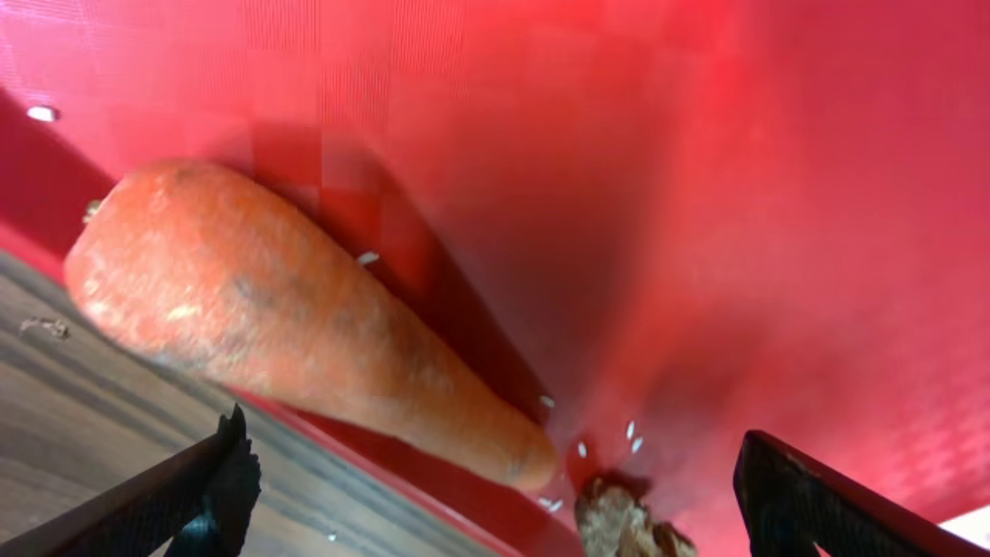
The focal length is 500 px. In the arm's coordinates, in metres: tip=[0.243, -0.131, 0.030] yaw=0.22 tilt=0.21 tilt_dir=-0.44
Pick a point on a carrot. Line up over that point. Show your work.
Carrot: at (211, 279)
Where the gripper would land: (464, 318)
Offset right in the picture: about -0.043 m
Offset up in the picture: about 0.037 m
Picture right, in the arm's axes = (cos(yaw), sin(yaw)) = (cos(0.22), sin(0.22)) = (0.976, 0.218)
Picture up, in the arm's axes = (-sin(yaw), cos(yaw)) = (-0.218, 0.976)
Move = offset right * picture right + offset up * picture up = -0.043 * (0.976, 0.218) + 0.037 * (-0.218, 0.976) = (-0.050, 0.027) m
Target = tip + move = (0.243, -0.131) + (-0.050, 0.027) = (0.193, -0.104) m
Length of the move = sqrt((-0.050)^2 + 0.027^2) = 0.057 m
Lined up already (within 0.02 m)? 0.057 >= 0.02, so no
